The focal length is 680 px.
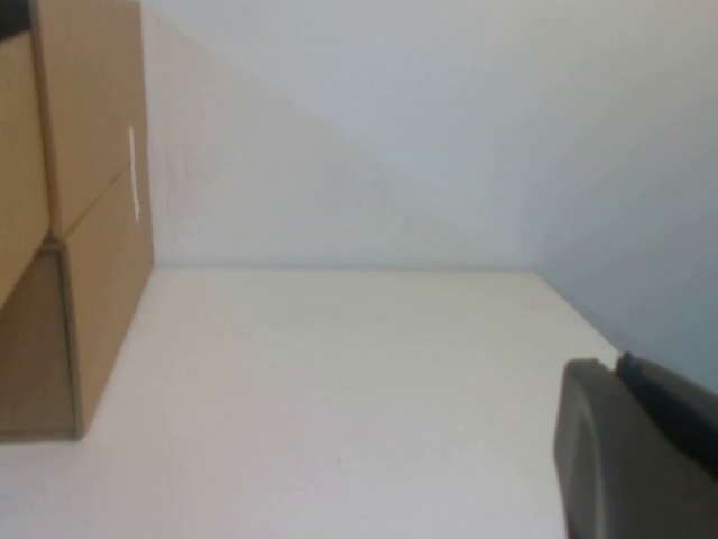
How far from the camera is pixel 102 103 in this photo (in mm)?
501

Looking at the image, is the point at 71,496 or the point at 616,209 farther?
the point at 616,209

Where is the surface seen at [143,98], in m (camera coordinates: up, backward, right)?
(0.173, -0.660, -0.200)

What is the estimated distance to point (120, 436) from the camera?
1.533 ft

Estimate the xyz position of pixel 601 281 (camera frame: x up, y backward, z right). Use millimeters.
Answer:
(-5, -821, 303)

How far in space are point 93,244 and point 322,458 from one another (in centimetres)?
22.0

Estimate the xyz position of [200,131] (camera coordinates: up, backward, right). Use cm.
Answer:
(15.1, -70.7, -15.6)

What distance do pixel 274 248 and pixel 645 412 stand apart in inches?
27.04

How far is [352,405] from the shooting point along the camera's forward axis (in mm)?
514

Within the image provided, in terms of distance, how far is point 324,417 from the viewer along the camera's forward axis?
499 mm

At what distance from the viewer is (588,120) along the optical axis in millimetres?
746

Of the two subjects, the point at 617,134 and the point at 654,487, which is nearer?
the point at 654,487

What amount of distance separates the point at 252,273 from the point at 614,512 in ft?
2.34

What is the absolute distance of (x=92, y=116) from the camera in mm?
472

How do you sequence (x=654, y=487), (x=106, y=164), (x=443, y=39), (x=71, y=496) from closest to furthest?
(x=654, y=487), (x=71, y=496), (x=106, y=164), (x=443, y=39)

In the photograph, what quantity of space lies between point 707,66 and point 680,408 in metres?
0.77

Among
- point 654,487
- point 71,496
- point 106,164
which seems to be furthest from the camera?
point 106,164

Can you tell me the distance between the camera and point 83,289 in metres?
0.46

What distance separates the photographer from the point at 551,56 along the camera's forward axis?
71.4 cm

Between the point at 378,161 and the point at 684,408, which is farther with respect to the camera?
the point at 378,161

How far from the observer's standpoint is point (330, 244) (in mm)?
771

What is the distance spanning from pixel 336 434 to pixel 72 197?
0.24 metres

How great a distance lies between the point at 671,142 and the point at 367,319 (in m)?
0.41
